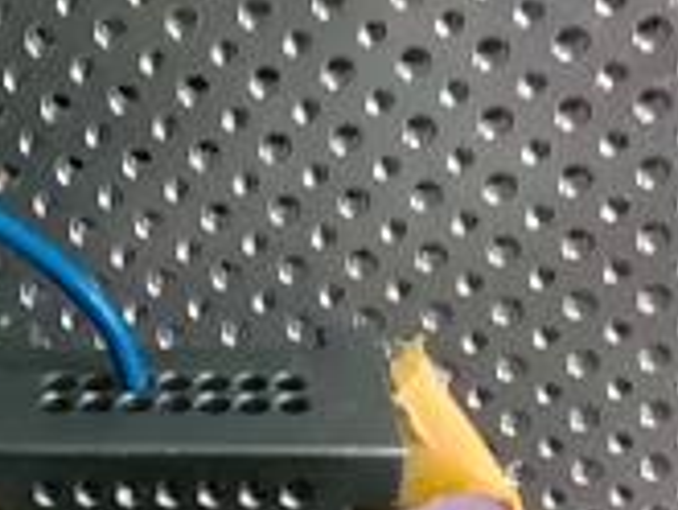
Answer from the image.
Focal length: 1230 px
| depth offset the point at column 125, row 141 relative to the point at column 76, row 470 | 24.0 centimetres |
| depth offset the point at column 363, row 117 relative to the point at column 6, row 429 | 23.7 centimetres |
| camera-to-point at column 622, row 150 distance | 35.3 centimetres |
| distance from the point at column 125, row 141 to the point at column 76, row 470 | 24.8 centimetres |
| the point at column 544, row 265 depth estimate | 36.9 centimetres |
